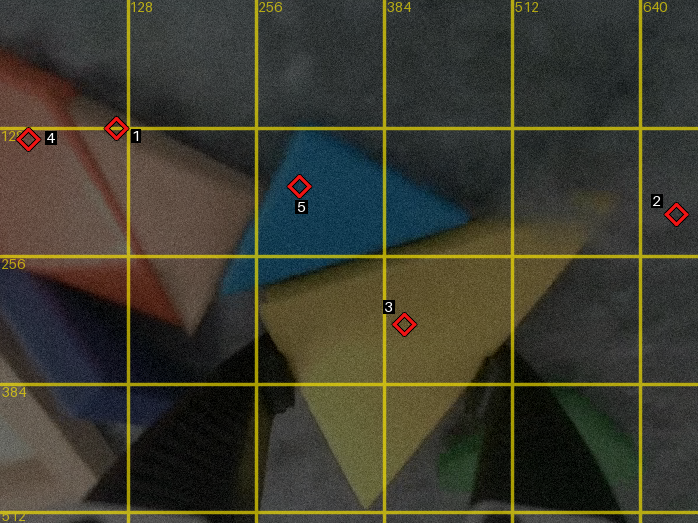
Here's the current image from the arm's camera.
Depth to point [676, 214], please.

0.100 meters

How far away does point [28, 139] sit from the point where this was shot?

0.087 meters

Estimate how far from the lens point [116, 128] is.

0.089 meters

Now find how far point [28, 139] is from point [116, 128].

0.014 meters

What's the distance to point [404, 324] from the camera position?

0.106 meters

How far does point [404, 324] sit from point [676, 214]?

0.056 meters

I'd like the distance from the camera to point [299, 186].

0.091 meters

